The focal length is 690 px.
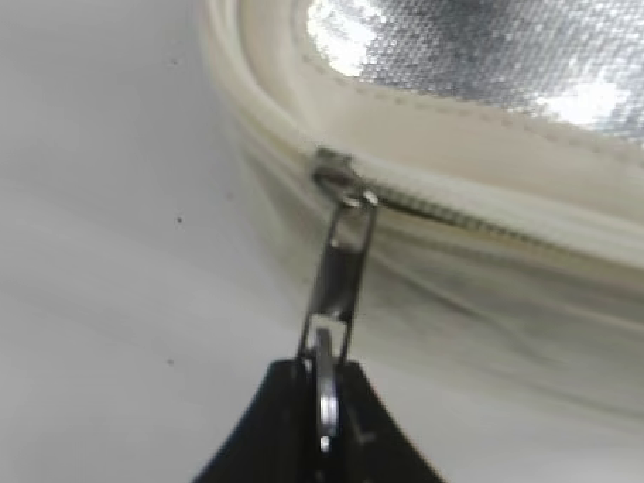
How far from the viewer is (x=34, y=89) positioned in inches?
11.99

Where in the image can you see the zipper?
(510, 230)

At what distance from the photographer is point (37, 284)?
283 mm

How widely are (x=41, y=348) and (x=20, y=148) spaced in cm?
8.8

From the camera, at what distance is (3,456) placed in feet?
0.872

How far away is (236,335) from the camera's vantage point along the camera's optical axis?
0.269 meters

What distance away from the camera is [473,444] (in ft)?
0.784

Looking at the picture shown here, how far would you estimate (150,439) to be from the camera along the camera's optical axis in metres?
0.261

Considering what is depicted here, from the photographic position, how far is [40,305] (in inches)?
11.04

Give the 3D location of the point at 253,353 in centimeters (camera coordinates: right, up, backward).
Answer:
(-2.6, -4.3, -26.5)

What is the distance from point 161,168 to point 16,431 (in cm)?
11.8

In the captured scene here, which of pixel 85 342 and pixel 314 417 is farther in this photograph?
pixel 85 342

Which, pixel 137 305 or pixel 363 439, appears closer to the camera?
pixel 363 439

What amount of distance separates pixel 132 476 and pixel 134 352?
0.045 m

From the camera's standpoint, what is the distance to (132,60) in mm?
304

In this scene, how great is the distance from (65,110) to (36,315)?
0.090 metres

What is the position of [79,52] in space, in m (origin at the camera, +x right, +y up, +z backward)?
(-0.109, 0.085, -0.307)
